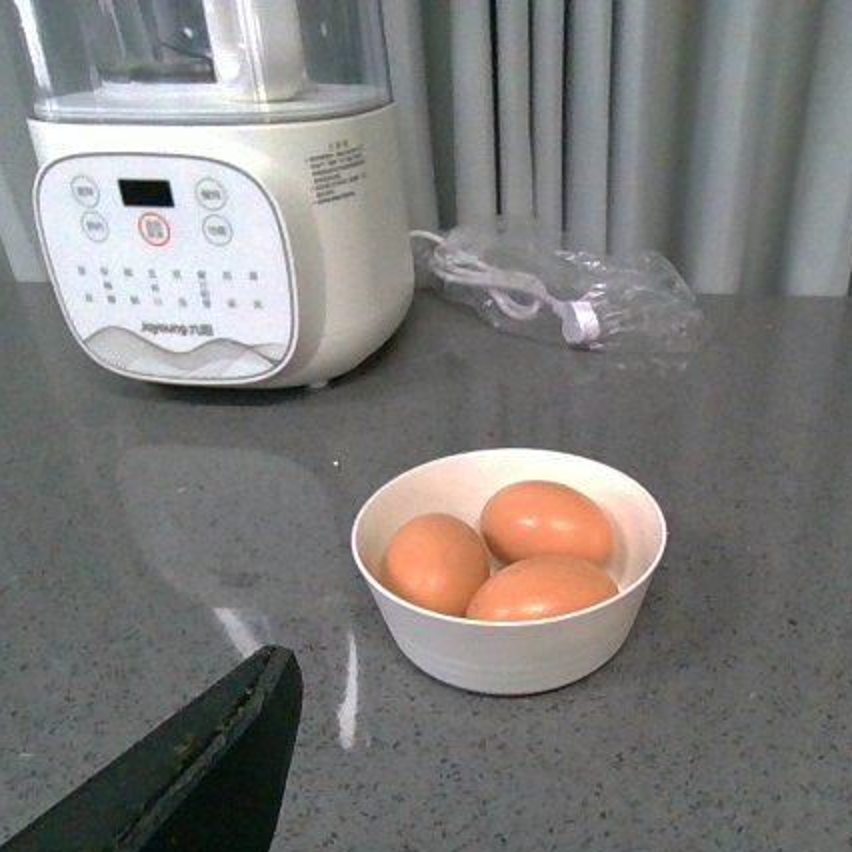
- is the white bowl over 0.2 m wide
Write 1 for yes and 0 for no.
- 0
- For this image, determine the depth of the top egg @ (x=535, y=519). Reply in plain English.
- Its depth is about 0.321 m.
